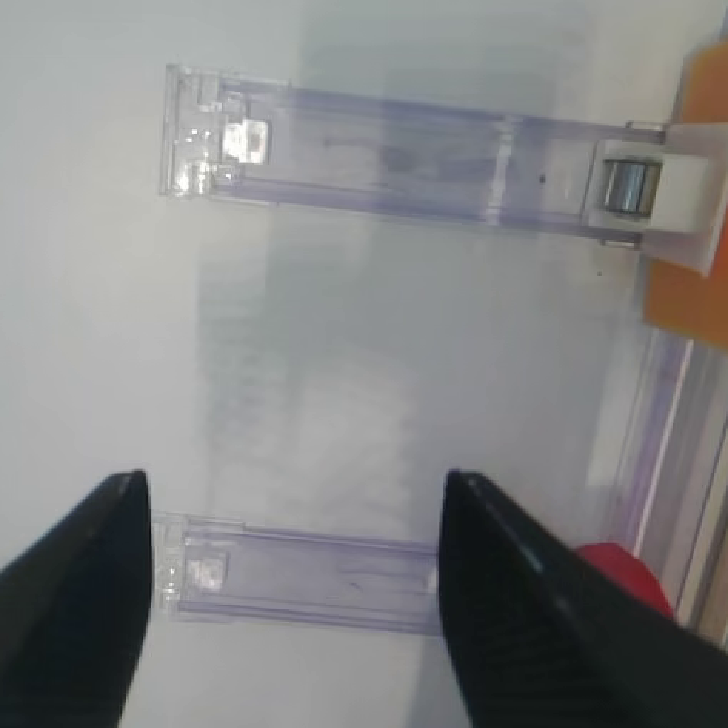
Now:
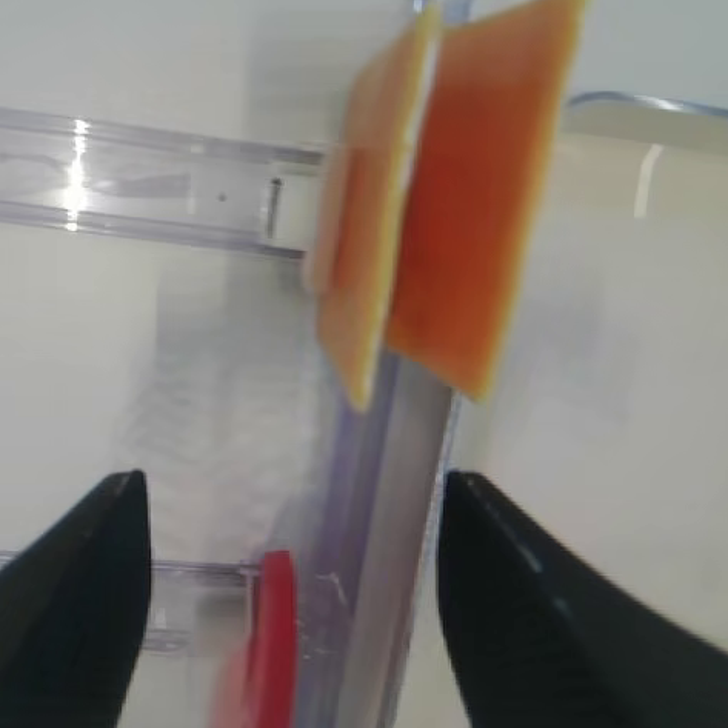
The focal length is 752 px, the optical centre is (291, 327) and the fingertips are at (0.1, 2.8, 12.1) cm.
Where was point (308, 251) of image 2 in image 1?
[693, 233]
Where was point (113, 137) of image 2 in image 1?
[436, 120]
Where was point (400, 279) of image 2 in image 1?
out of view
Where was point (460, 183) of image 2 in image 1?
out of view
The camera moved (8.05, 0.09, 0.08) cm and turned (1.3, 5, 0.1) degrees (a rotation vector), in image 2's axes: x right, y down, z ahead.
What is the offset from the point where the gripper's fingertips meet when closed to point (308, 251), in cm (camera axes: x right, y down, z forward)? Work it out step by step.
In image 1: (693, 233)
Lens distortion: small
Without the rotation = (693, 233) rotated by (-1.3, -5, -0.1) degrees = (611, 253)
Shift in x = 611 - 308 = 303 px
Pixels from centre = 611 - 291 = 320 px
Depth = (focal length × move right - pixels from centre × move ahead) / shift = (752 × 8.05 - 320 × 0.08) / 303 = (6053.6 - 25.6) / 303 = 6028 / 303 = 19.9 cm
Right of the camera = (x - centre x) × depth / focal length = (308 - 291) × 19.9 / 752 = 0.4 cm
Down from the camera = (y - centre y) × depth / focal length = (251 - 327) × 19.9 / 752 = -2.0 cm
From the fingertips = (right, down, depth) - fingertips = (0.4, -2.0, 19.9) - (0.1, 2.8, 12.1) = (0.3, -4.8, 7.8) cm
Would the fingertips close on that exact spot? no
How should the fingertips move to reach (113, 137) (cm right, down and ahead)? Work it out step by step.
In image 1: (436, 120)
Lens distortion: small
Without the rotation = (436, 120) rotated by (-1.3, -5, -0.1) degrees = (368, 141)
Shift in x = 368 - 113 = 255 px
Pixels from centre = 368 - 291 = 77 px
Depth = (focal length × move right - pixels from centre × move ahead) / shift = (752 × 8.05 - 77 × 0.08) / 255 = (6053.6 - 6.16) / 255 = 6047.44 / 255 = 23.7 cm
Right of the camera = (x - centre x) × depth / focal length = (113 - 291) × 23.7 / 752 = -5.6 cm
Down from the camera = (y - centre y) × depth / focal length = (137 - 327) × 23.7 / 752 = -6.0 cm
From the fingertips = (right, down, depth) - fingertips = (-5.6, -6.0, 23.7) - (0.1, 2.8, 12.1) = (-5.7, -8.8, 11.6) cm
Would the fingertips close on that exact spot? no
